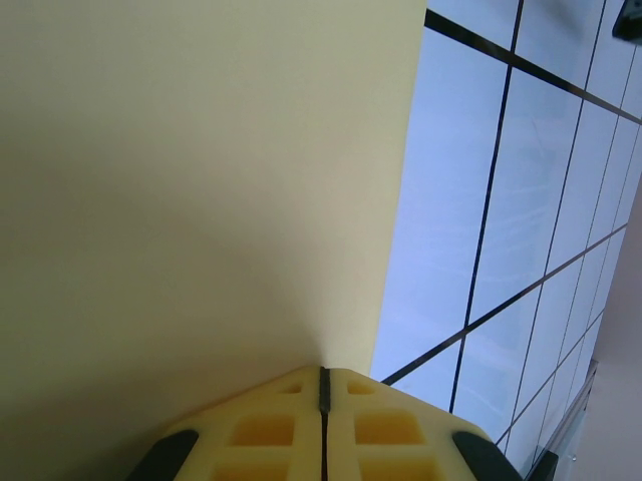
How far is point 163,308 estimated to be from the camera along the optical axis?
0.205 ft

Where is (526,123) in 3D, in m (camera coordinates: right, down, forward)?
(0.081, -0.046, 0.153)

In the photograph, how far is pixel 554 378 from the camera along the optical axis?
1.064ft

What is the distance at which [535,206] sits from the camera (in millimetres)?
184

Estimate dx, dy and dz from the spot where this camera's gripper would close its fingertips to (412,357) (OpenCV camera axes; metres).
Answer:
(0.029, 0.003, 0.036)

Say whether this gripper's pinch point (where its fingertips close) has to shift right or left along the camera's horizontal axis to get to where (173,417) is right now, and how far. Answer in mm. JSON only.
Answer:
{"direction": "left", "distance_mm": 27}

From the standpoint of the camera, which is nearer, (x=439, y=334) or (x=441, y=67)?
(x=441, y=67)

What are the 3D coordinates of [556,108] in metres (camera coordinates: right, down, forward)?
(0.105, -0.060, 0.174)

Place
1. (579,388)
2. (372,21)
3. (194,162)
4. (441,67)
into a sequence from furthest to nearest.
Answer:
(579,388) > (441,67) > (372,21) > (194,162)

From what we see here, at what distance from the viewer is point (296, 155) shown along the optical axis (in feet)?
0.246

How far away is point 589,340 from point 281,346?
1.518 ft

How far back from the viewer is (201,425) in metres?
0.065

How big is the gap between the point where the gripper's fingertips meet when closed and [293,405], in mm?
23

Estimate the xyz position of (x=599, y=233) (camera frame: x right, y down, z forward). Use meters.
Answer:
(0.231, -0.007, 0.324)

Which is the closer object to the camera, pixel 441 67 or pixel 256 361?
pixel 256 361

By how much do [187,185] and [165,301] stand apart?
1.9cm

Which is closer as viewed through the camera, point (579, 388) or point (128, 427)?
point (128, 427)

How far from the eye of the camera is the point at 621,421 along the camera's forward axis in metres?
0.532

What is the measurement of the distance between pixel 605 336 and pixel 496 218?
19.72 inches

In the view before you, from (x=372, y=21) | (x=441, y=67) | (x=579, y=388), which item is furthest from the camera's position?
(x=579, y=388)

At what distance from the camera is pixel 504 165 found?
0.147 metres

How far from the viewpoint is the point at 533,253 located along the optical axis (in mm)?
200

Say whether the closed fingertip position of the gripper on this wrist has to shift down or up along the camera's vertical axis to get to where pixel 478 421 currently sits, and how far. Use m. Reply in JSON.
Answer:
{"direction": "down", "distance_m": 0.057}

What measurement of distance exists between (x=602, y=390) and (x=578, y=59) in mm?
536

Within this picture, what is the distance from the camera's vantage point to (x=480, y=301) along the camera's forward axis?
162 millimetres

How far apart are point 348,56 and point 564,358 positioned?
358 millimetres
